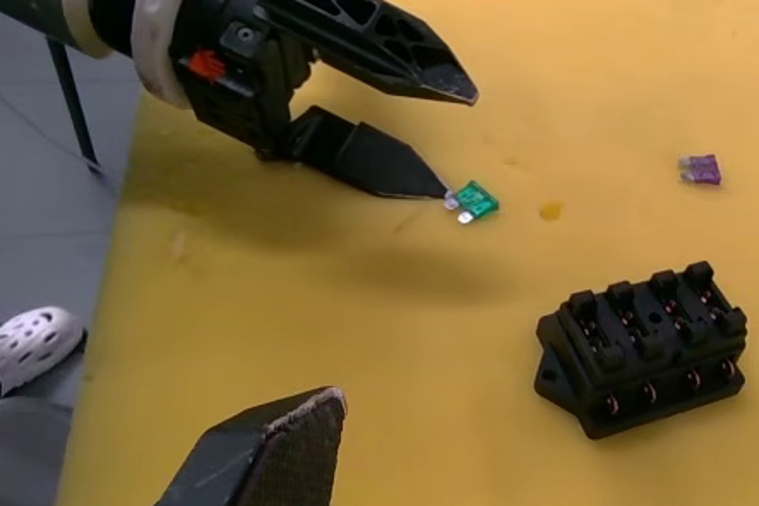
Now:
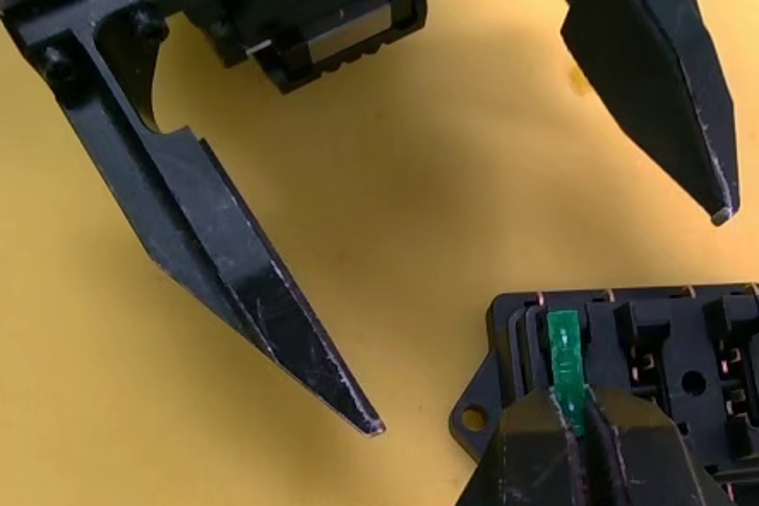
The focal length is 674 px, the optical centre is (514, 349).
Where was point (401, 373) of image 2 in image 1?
[502, 362]
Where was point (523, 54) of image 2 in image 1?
[514, 205]
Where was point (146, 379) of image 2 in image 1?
[372, 390]
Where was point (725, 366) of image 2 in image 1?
[670, 311]
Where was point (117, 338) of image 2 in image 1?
[351, 374]
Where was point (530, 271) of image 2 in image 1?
[553, 302]
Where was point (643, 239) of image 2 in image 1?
[608, 274]
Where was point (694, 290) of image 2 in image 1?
[643, 286]
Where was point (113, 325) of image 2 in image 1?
[347, 368]
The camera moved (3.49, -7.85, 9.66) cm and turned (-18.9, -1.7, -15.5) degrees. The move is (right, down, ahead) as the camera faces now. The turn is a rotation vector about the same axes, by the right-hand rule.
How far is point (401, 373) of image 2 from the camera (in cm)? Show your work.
Same point in image 1: (502, 362)
Lens distortion: small
Without the rotation = (502, 362) rotated by (18.9, 1.7, 15.5) degrees = (550, 134)
Shift in y = 134 - 373 = -239 px
Pixels from centre = 134 - 349 = -215 px
Depth = (focal length * move down - pixels from centre * move ahead) / shift = (674 * (-7.85) - (-215) * 9.66) / (-239) = (-5290.9 - (-2076.9)) / (-239) = -3214 / (-239) = 13.4 cm
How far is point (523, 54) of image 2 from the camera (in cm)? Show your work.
Same point in image 1: (514, 205)
Lens distortion: small
Without the rotation = (514, 205) rotated by (18.9, 1.7, 15.5) degrees = (612, -43)
Shift in y = -43 - 54 = -97 px
Pixels from centre = -43 - 349 = -392 px
Depth = (focal length * move down - pixels from centre * move ahead) / shift = (674 * (-7.85) - (-392) * 9.66) / (-97) = (-5290.9 - (-3786.72)) / (-97) = -1504.18 / (-97) = 15.5 cm
